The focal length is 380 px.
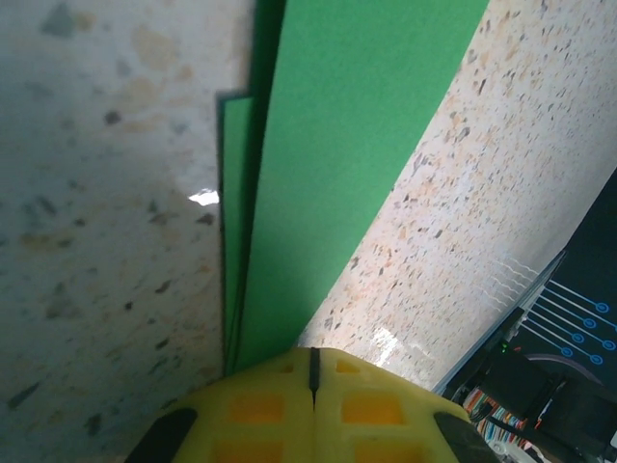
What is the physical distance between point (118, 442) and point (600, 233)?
0.74 meters

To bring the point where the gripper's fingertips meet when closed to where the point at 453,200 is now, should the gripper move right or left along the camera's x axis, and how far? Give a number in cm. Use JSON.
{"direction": "right", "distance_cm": 4.4}

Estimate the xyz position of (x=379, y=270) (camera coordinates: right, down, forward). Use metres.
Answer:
(0.019, 0.011, 0.103)

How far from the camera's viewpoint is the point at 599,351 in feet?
2.11

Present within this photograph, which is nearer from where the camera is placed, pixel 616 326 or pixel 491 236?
pixel 491 236

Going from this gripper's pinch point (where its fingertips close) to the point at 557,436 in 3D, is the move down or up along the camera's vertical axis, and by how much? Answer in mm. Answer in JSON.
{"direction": "down", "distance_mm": 162}

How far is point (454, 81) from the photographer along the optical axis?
80 millimetres

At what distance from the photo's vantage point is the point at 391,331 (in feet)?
0.46

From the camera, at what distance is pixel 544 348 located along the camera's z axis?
27.74 inches

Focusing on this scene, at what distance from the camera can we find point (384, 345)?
5.67 inches

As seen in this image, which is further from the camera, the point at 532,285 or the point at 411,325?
the point at 532,285

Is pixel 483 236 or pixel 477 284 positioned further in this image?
pixel 477 284

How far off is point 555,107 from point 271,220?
0.14 metres

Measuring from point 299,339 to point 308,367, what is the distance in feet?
0.04

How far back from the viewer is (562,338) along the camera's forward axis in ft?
2.23

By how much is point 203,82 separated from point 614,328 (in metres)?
0.80

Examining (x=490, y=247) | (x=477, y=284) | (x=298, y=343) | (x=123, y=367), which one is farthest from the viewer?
(x=477, y=284)

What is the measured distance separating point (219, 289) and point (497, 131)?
0.10 m

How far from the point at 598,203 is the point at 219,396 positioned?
2.338ft

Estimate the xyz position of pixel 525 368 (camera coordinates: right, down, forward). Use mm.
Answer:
(241, 153, 411)

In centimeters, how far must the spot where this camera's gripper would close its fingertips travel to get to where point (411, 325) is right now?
7.7

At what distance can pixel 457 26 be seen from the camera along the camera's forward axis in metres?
0.07

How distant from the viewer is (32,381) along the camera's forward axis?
1.77 inches

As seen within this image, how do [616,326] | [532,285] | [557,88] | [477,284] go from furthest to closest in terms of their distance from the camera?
[616,326], [532,285], [477,284], [557,88]

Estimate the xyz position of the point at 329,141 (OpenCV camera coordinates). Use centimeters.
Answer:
(0.3, -1.4, 6.0)

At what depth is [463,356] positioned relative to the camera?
34.4 centimetres

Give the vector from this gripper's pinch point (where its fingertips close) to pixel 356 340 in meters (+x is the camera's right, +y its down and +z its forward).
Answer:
(0.014, 0.000, 0.025)
